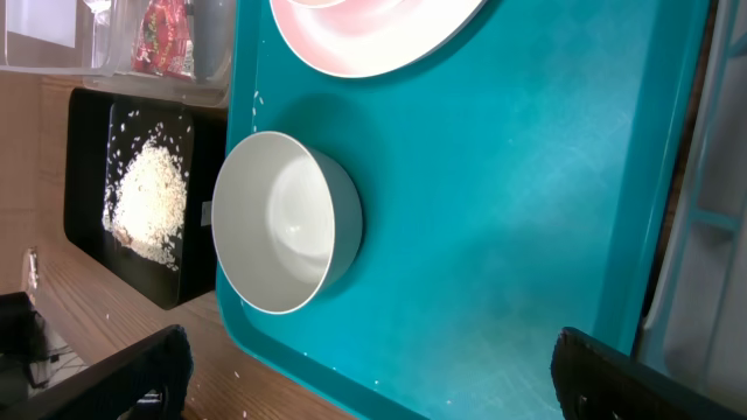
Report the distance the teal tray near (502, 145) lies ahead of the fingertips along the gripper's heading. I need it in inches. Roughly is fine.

About 5 inches

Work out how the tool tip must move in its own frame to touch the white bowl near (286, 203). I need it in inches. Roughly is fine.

3 inches to the left; 2 inches down; 8 inches forward

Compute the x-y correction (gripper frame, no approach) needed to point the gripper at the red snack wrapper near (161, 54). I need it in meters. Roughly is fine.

0.20 meters to the left; 0.06 meters up

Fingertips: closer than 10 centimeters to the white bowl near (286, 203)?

No

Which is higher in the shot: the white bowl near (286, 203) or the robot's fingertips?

The white bowl near (286, 203)

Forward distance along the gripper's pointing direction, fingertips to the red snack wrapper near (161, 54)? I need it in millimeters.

About 312 millimeters

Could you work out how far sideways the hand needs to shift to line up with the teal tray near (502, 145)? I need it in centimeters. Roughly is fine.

7 centimeters to the right

